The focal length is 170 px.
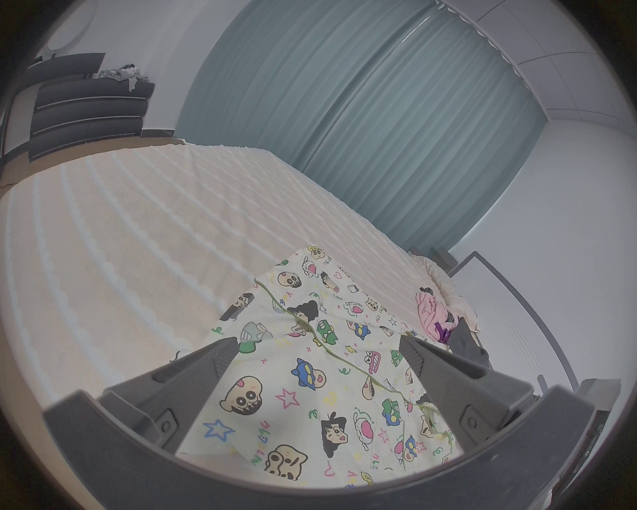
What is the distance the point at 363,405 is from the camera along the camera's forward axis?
0.666 feet

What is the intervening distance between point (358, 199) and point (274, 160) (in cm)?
81.3

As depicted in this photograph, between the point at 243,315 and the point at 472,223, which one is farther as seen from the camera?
the point at 472,223

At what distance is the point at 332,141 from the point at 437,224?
1.261 meters

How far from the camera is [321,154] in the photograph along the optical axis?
4.403 ft

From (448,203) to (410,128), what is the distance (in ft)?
2.523

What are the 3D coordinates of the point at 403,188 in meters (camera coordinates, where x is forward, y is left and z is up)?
(1.381, -0.761, 0.595)

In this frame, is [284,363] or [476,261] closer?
[284,363]

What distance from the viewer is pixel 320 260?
0.439 m

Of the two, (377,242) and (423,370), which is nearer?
(423,370)

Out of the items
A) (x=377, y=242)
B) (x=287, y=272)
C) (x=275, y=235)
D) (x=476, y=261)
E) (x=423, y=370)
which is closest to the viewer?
(x=423, y=370)

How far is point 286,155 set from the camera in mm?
1372

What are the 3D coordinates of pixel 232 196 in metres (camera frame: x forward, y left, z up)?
(0.421, 0.231, 0.158)

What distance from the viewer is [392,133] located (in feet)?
3.842

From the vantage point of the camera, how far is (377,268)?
65.2cm

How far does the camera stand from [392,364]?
29.8cm

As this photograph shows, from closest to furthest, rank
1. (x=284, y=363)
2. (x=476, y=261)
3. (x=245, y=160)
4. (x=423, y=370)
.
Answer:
1. (x=423, y=370)
2. (x=284, y=363)
3. (x=245, y=160)
4. (x=476, y=261)

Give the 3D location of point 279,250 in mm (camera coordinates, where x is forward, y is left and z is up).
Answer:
(375, 86, 10)

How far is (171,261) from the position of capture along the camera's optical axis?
7.97 inches

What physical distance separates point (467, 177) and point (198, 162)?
1.997m

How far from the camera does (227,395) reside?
0.132 meters

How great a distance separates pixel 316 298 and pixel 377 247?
68.1cm

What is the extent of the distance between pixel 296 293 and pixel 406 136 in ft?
5.164
